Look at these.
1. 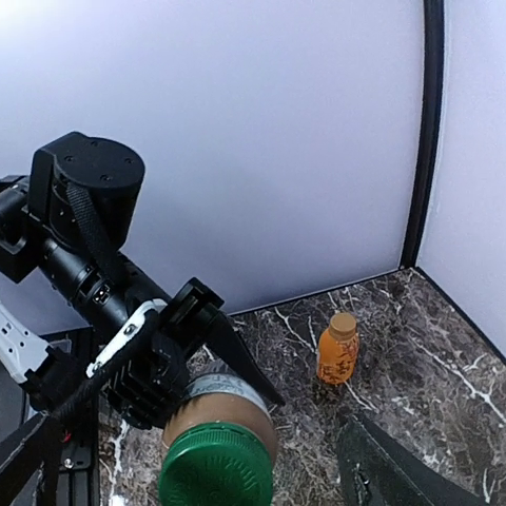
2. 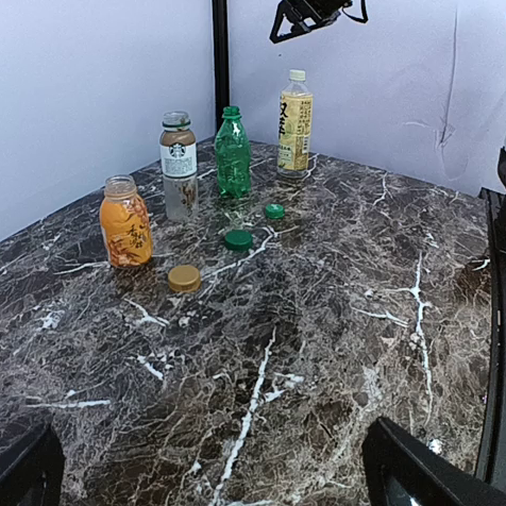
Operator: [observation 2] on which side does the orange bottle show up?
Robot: Left.
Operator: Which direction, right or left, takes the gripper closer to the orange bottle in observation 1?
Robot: Right.
